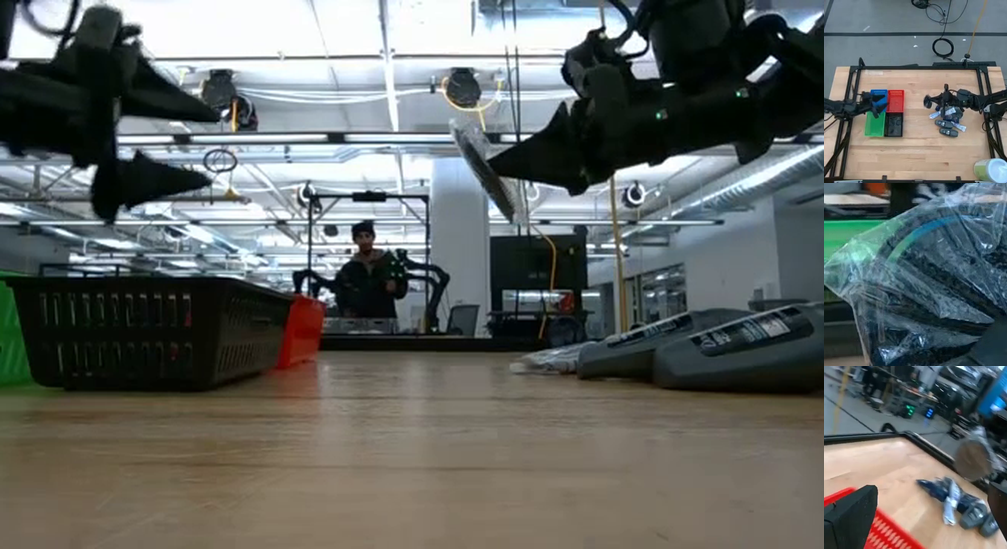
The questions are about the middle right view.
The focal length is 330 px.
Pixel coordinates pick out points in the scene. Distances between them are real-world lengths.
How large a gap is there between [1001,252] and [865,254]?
51mm

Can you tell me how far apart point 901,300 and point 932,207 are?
0.038m

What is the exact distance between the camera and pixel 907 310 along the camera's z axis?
118 millimetres

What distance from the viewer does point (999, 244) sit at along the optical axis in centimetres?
11.6

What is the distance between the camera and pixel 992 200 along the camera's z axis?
0.126m

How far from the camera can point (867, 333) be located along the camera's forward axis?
12.1cm

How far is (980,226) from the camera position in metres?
0.120

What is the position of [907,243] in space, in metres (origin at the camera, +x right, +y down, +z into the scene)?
(-0.002, -0.011, 0.124)

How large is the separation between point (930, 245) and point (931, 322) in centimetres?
2.8

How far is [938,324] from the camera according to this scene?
114 millimetres

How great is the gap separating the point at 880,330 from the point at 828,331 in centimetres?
19.7

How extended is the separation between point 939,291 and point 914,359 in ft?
0.082

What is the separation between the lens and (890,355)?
0.117 m

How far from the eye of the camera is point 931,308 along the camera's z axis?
0.116 m

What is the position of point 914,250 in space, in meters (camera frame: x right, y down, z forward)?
(0.000, -0.009, 0.122)

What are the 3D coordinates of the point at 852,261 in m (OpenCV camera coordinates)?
(-0.023, -0.005, 0.132)

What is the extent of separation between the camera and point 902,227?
0.127 metres
